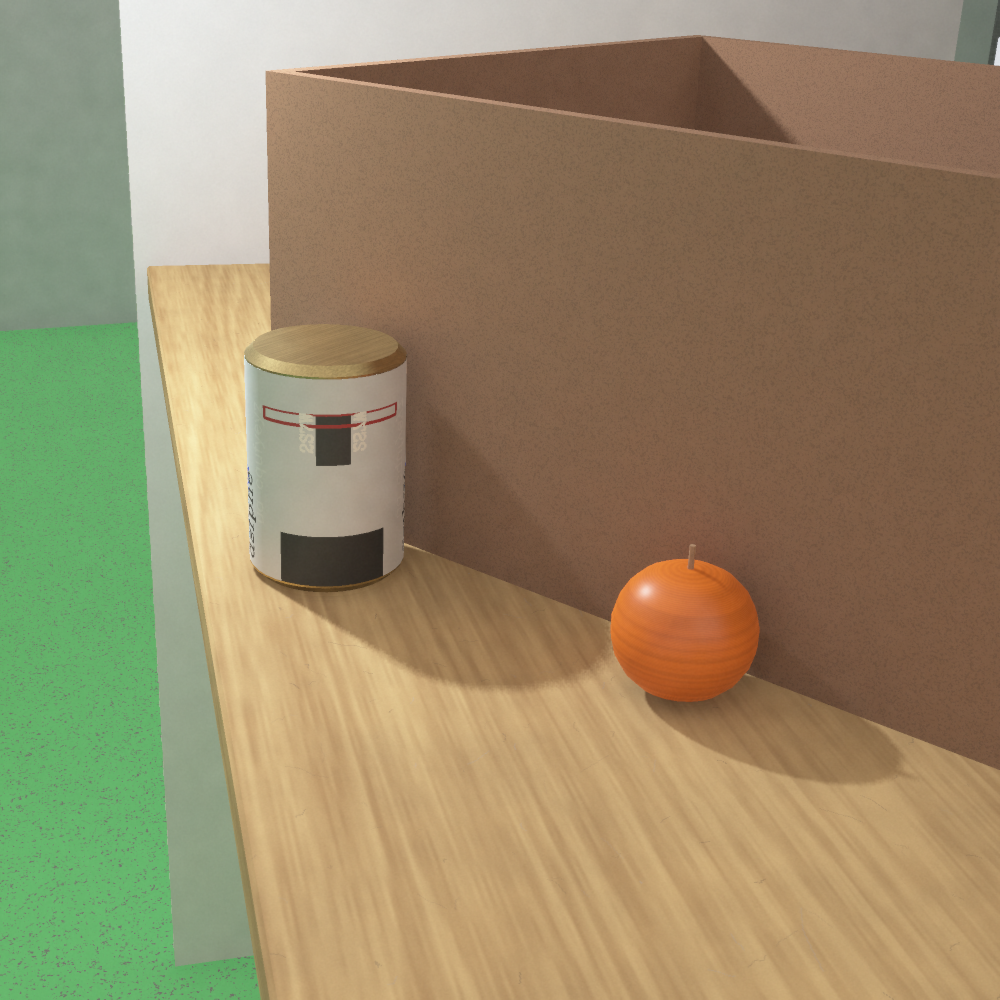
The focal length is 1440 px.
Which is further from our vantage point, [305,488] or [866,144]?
[866,144]

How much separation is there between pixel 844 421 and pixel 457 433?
19.9 centimetres

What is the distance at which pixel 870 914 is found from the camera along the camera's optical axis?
0.472 m

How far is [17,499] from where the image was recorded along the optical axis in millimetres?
2626

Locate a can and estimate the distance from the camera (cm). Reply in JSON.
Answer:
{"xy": [326, 455], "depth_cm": 64.1}

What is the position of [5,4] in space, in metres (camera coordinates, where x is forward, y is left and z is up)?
(3.322, 1.138, 1.140)

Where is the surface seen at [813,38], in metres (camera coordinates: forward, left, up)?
(1.303, -0.283, 0.416)

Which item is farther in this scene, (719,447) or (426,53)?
(426,53)

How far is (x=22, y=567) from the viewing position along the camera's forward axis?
7.773 feet

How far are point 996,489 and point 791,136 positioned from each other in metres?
0.492

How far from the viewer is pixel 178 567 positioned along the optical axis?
1.340m

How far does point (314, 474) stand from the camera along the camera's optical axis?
0.644 meters

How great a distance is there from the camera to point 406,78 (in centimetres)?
75.9

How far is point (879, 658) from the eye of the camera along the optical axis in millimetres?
574

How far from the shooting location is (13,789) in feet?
5.882

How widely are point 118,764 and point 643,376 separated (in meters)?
1.417

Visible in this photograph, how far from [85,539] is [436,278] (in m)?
1.947
